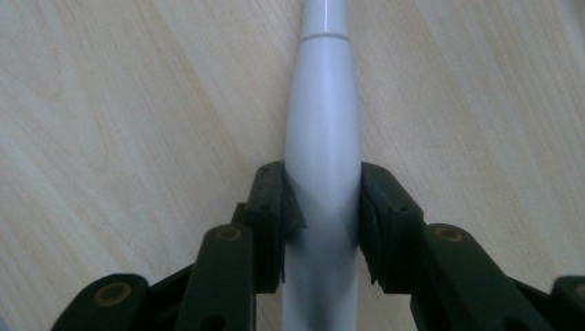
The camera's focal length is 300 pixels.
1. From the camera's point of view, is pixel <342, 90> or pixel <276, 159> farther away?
pixel <276, 159>
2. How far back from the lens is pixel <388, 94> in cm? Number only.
11.1
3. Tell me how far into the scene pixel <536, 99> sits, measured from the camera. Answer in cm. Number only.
11.2
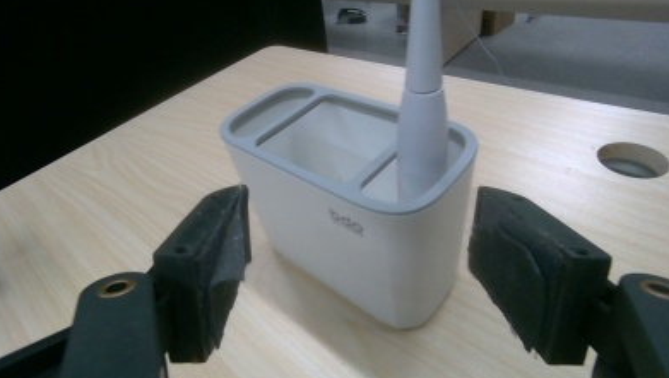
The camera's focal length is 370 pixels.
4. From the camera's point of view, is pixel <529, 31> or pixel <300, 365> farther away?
pixel <529, 31>
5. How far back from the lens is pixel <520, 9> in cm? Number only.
133.3
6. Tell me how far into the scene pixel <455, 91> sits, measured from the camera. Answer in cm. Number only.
43.9
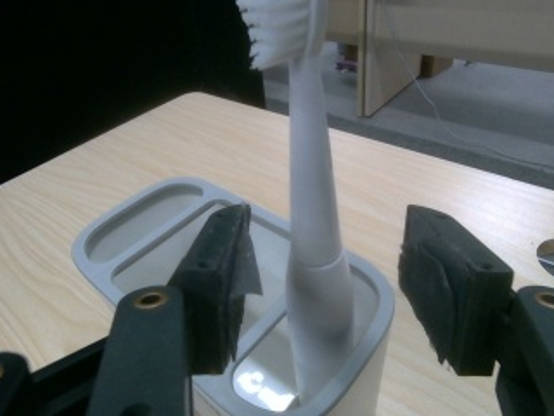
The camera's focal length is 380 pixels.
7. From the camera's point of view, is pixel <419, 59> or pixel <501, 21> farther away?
pixel <419, 59>
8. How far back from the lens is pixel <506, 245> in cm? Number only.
29.2
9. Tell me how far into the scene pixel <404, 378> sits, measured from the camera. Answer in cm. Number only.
22.5
